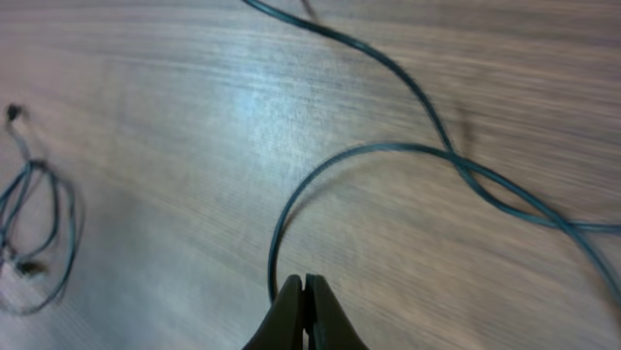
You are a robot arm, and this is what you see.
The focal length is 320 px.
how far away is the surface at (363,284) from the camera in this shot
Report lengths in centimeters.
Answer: About 17.0 centimeters.
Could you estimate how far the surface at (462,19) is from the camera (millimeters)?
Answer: About 158 millimeters.
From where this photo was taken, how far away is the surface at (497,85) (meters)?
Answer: About 0.150 meters.
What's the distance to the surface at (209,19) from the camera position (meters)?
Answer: About 0.232 meters.
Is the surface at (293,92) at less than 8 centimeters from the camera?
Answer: Nope.
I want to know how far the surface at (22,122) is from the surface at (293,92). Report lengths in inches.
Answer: About 13.1 inches.
